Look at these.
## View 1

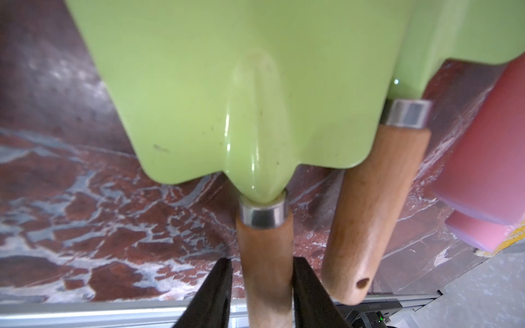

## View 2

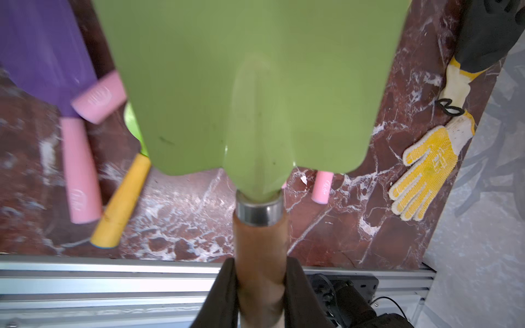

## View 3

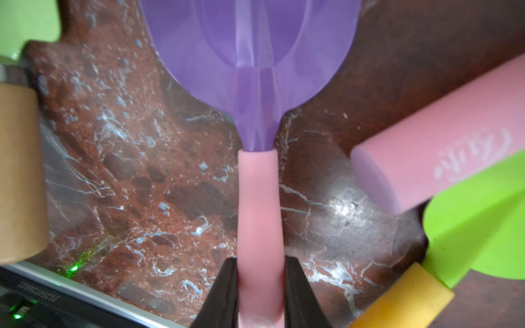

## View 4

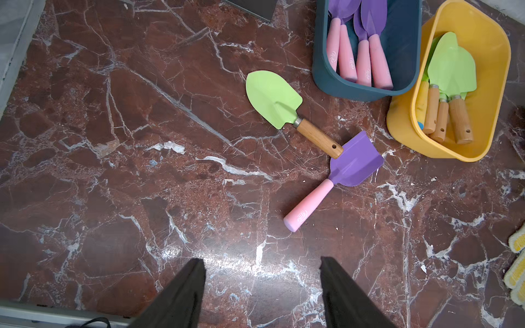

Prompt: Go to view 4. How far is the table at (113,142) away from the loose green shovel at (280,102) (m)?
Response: 0.261

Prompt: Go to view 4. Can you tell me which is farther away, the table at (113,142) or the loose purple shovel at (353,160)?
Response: loose purple shovel

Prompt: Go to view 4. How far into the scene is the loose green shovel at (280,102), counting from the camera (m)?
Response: 0.313

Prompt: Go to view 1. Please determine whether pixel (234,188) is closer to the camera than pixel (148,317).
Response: yes

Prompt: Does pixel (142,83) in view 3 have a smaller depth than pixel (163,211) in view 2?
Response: yes

